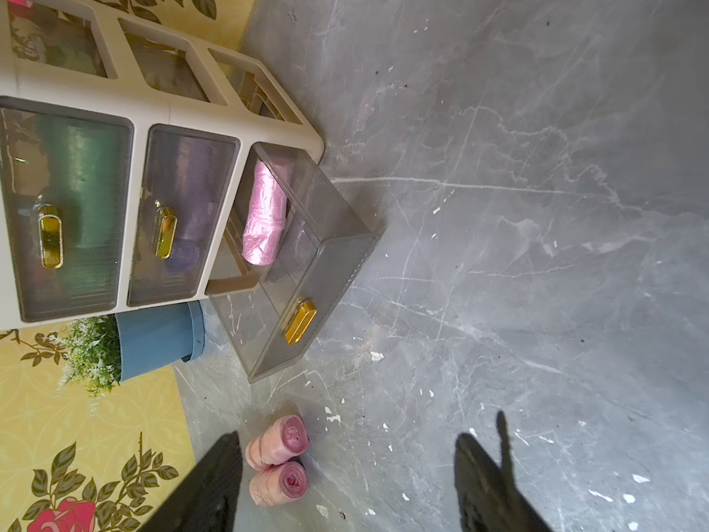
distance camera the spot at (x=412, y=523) Depth: 0.292 meters.
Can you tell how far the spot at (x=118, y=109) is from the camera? I'd estimate 0.203 meters.
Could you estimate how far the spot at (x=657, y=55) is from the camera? I'd say 0.164 meters.
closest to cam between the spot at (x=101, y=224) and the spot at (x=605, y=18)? Closer: the spot at (x=605, y=18)
